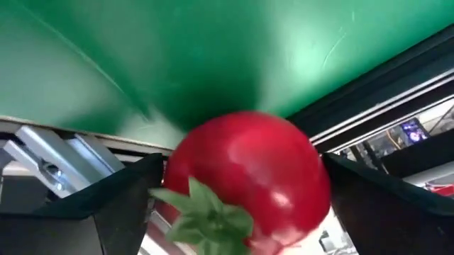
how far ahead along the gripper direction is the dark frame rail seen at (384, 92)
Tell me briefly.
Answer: Estimated 2.5 centimeters.
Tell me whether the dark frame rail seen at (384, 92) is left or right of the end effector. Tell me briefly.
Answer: That's right.
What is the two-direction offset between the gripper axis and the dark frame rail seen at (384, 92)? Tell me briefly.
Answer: It's 7.3 centimeters right and 3.1 centimeters up.
